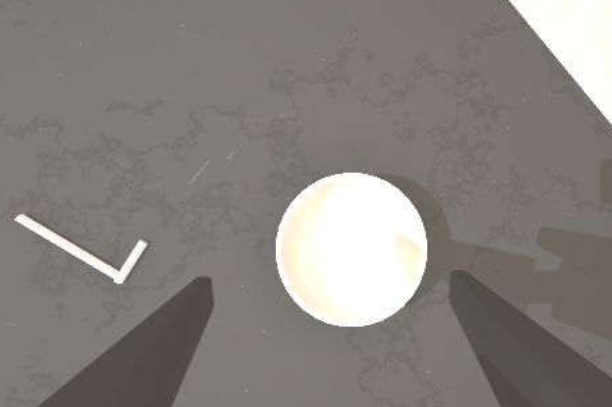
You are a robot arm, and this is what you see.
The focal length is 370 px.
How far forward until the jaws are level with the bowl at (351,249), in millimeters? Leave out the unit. 108
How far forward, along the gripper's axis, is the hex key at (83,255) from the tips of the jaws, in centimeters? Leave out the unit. 9.8
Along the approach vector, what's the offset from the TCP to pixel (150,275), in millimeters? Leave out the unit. 100
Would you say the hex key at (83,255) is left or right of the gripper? left
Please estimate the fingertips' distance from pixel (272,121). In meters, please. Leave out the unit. 0.145
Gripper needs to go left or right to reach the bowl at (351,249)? right
